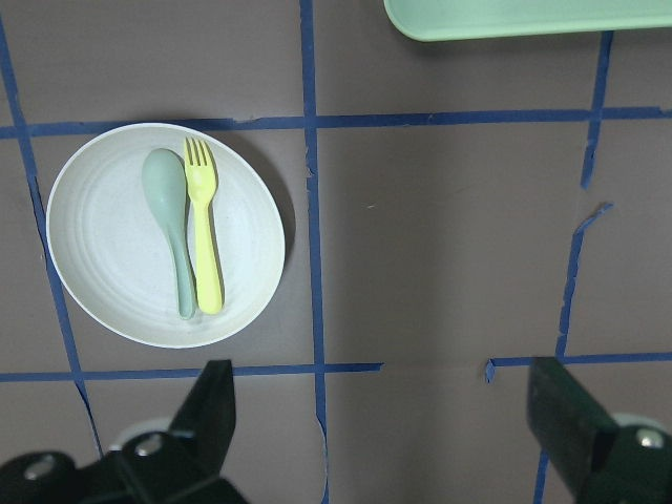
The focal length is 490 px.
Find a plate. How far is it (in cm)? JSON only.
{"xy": [104, 246], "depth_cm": 43.6}
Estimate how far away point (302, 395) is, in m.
0.50
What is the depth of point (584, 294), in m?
0.47
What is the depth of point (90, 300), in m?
0.43
